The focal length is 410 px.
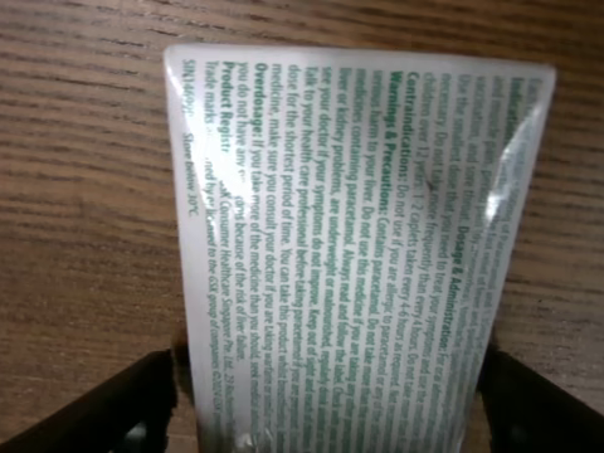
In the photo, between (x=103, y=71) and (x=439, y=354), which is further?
(x=103, y=71)

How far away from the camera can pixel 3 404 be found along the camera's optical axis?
0.386 feet

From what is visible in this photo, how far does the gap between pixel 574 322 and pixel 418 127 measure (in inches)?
2.68

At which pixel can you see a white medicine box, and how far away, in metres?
(344,227), 0.059 metres

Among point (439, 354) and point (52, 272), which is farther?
point (52, 272)

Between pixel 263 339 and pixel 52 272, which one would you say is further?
pixel 52 272

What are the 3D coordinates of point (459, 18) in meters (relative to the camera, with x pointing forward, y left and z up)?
(0.072, -0.029, 0.038)

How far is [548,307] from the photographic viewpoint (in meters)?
0.088

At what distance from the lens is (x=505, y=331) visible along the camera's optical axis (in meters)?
0.092

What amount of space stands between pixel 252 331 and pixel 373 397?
2.3cm

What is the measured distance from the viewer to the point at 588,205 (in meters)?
0.080

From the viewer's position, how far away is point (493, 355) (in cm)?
8.8

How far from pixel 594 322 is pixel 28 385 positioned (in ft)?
0.473

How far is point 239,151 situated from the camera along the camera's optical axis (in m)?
0.058

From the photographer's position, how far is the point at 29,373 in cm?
11.3

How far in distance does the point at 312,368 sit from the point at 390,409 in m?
0.015

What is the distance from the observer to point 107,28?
8.1 cm

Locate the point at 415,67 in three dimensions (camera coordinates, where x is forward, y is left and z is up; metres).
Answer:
(0.052, -0.015, 0.021)
